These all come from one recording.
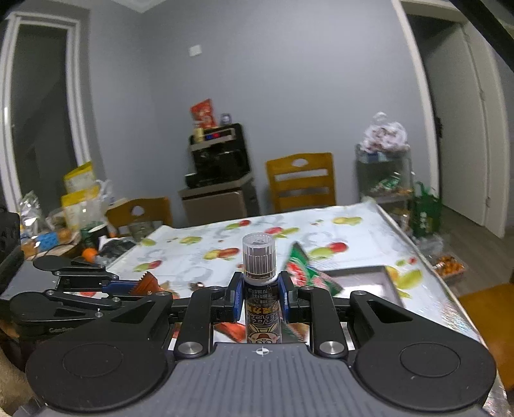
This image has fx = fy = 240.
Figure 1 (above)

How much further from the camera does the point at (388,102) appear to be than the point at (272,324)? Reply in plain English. Behind the point at (272,324), at a greater camera distance, sits the point at (388,102), by 1.19m.
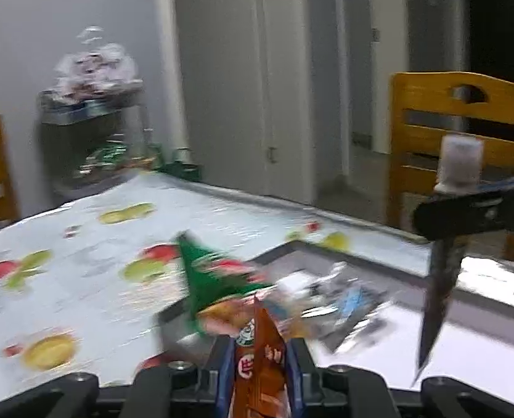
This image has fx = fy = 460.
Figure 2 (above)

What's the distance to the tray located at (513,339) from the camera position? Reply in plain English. The tray located at (513,339) lies at roughly 0.33m from the camera.
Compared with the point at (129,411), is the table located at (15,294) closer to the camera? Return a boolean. False
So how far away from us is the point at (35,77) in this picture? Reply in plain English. Measured from the camera, the point at (35,77) is 1.41m away.
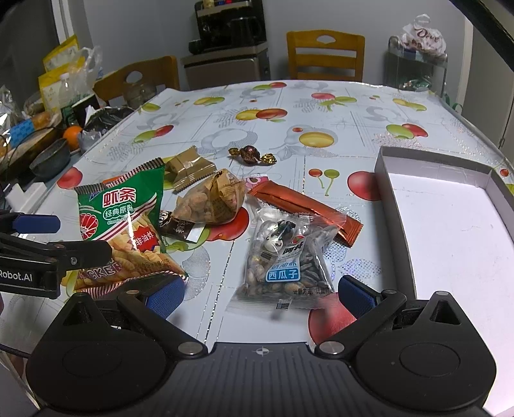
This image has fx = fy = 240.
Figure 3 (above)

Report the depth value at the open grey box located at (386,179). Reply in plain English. The distance between the camera and the open grey box located at (386,179) comes out to 0.22m.
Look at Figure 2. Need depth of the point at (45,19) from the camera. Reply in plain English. The distance between the lens and the point at (45,19) is 1.38m.
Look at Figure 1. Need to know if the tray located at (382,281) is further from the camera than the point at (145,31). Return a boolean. False
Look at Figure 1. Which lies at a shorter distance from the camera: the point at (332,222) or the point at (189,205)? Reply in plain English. Of the point at (332,222) and the point at (189,205), nearest the camera position is the point at (332,222).
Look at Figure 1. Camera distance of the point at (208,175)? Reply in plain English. The range from the camera to the point at (208,175) is 1.60m.
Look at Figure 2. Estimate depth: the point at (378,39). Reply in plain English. The point at (378,39) lies at roughly 3.30m from the camera.
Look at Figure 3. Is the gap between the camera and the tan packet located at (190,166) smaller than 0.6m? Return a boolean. True
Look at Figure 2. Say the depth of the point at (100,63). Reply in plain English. Judging by eye, the point at (100,63) is 1.35m from the camera.
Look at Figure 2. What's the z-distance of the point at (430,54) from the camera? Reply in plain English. The scene depth at the point at (430,54) is 3.47m.
